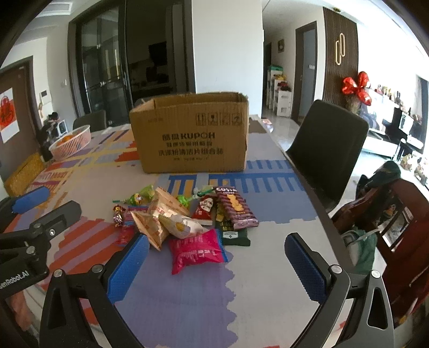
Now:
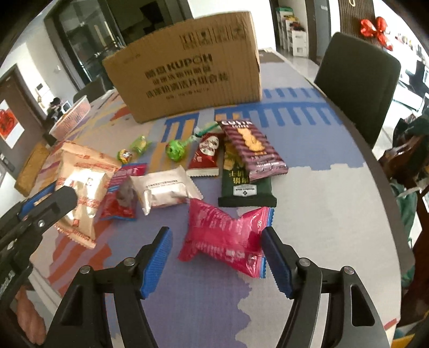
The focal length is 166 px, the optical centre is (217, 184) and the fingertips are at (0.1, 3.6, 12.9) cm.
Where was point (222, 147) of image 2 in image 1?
[214, 206]
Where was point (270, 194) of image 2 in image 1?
[246, 238]
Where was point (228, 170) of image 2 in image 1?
[219, 221]
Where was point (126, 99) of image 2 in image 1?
[140, 150]
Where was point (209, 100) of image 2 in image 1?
[206, 166]
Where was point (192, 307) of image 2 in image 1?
[194, 308]
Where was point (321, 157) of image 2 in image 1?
[283, 214]
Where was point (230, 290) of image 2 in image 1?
[220, 296]
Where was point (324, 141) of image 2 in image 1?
[287, 203]
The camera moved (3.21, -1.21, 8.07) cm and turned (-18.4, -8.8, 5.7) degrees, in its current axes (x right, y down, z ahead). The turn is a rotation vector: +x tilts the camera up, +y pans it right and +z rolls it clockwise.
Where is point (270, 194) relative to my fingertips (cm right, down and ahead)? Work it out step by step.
Match in image 1: (246, 238)
Lens distortion: too large to triangulate
Depth ≈ 14.0 cm
Right of the camera ≈ 4.7 cm
Down from the camera ≈ 0.9 cm
From the fingertips = (right, down, depth) - fingertips = (4.7, 0.9, 14.0) - (0.1, 3.6, 12.9) = (4.6, -2.7, 1.1) cm
Is that point where the fingertips would close? no
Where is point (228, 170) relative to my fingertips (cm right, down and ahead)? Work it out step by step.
Match in image 1: (219, 221)
Lens distortion: small
Corrected for the turn = (219, 221) rotated by (18.4, 8.8, -5.7) degrees = (246, 165)
Parallax in x = 246 - 228 = 18 px
Pixels from centre = 246 - 217 = 29 px
Depth = (focal length * move right - pixels from centre * move ahead) / parallax = (166 * 3.21 - 29 * 8.07) / 18 = (532.86 - 234.03) / 18 = 298.83 / 18 = 16.6 cm
Right of the camera = (x - centre x) * depth / focal length = (228 - 217) * 16.6 / 166 = 1.1 cm
Down from the camera = (y - centre y) * depth / focal length = (170 - 184) * 16.6 / 166 = -1.4 cm
From the fingertips = (right, down, depth) - fingertips = (1.1, -1.4, 16.6) - (0.1, 3.6, 12.9) = (1.0, -5.0, 3.7) cm
Is that point where the fingertips would close? no
